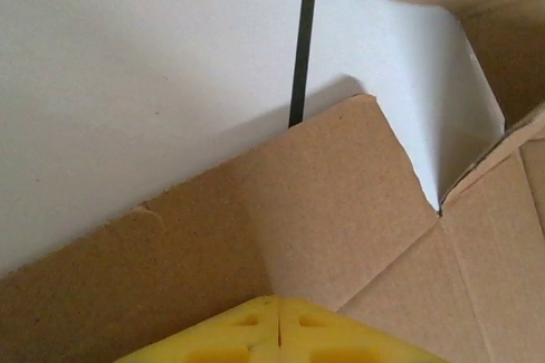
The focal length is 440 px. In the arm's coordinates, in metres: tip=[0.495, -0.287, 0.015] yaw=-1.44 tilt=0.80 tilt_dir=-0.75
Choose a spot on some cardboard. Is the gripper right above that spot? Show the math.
Cardboard: pixel (506, 284)
Going straight down, the gripper lands at: (269, 317)
Error right in the image: about 0.094 m
Error up in the image: about -0.007 m, ignoring height (the point only appears above the landing spot because of the viewpoint)
Image right, in the arm's axes = (cos(yaw), sin(yaw)) = (cos(-1.44), sin(-1.44)) = (0.130, -0.991)
Image up, in the arm's axes = (-sin(yaw), cos(yaw)) = (0.991, 0.130)
Move = error right * image right + error up * image up = 0.094 * (0.130, -0.991) + (-0.007) * (0.991, 0.130) = (0.005, -0.094) m
New position = tip + move = (0.495, -0.287) + (0.005, -0.094) = (0.500, -0.381) m
Length of the move = sqrt(0.005^2 + (-0.094)^2) = 0.094 m
Lined up (within 0.02 m)? 0.094 >= 0.02, so no
